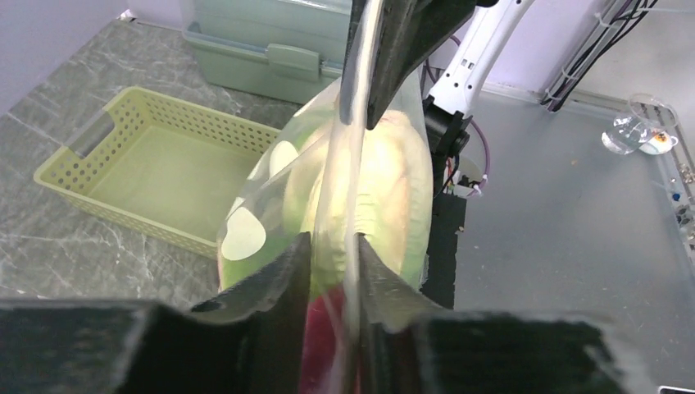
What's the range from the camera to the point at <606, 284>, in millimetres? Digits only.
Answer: 544
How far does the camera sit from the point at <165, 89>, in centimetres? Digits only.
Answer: 69.7
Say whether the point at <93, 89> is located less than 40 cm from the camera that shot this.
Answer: No.
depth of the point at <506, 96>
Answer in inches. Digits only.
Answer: 30.4
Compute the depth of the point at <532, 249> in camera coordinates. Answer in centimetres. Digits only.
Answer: 56.5
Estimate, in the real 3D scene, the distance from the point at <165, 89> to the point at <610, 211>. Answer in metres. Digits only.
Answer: 0.868
